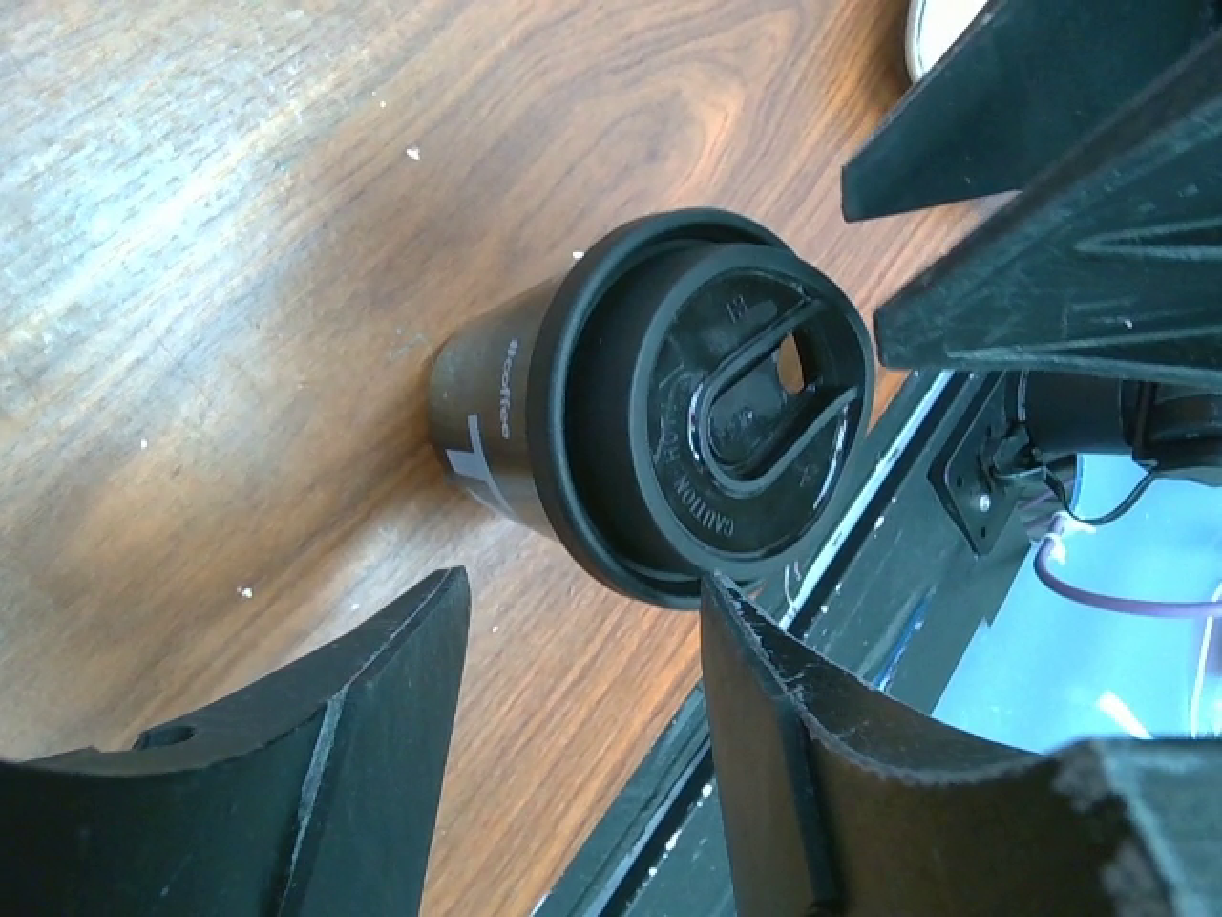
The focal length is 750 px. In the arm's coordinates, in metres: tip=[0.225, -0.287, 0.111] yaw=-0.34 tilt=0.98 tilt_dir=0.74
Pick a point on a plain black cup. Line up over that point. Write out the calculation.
Plain black cup: at (617, 409)
Going straight down, the gripper lands at: (406, 538)
Gap right in the picture ≈ 0.000 m
Gap up in the picture ≈ 0.035 m
Picture right, in the arm's axes = (cos(yaw), sin(yaw)) = (cos(-0.34), sin(-0.34)) = (0.943, -0.333)
Picture up, in the arm's axes = (-sin(yaw), cos(yaw)) = (0.333, 0.943)
Move = gap right × picture right + gap up × picture up = 0.000 × (0.943, -0.333) + 0.035 × (0.333, 0.943) = (0.012, 0.033) m
Target = tip + move = (0.225, -0.287) + (0.012, 0.033) = (0.237, -0.254) m
Length of the move = √(0.012² + 0.033²) = 0.035 m
Lined up before the move (within 0.02 m)? 0.035 ≥ 0.02, so no
